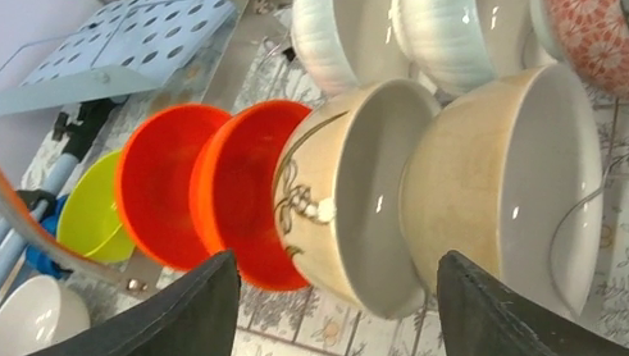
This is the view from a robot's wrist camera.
estimated depth of the surface at [515, 141]	196 mm
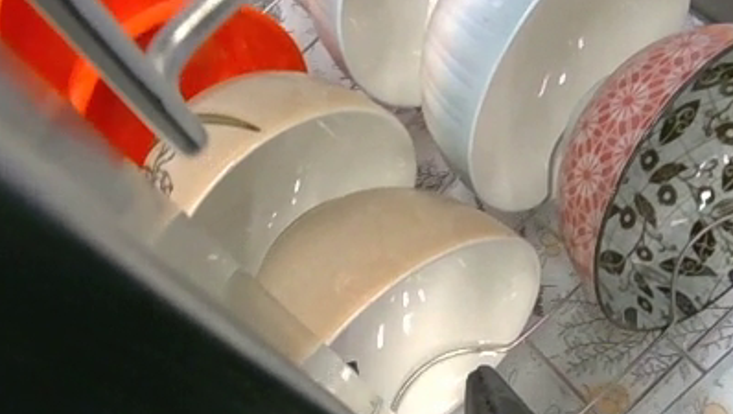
estimated depth of the surface at [566, 37]	271 mm
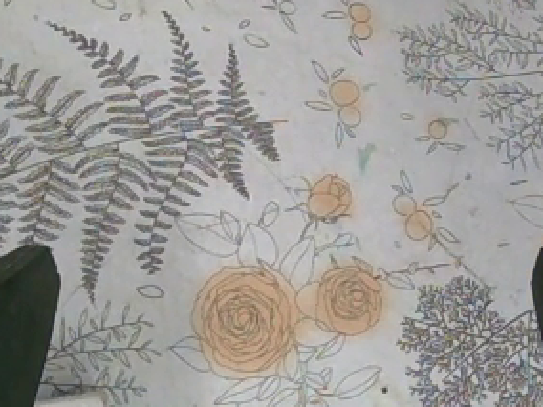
estimated depth of the surface at [463, 159]	340 mm
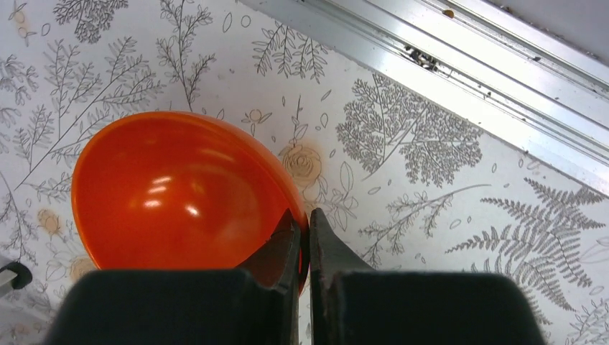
estimated depth of the surface at [428, 70]	181 mm
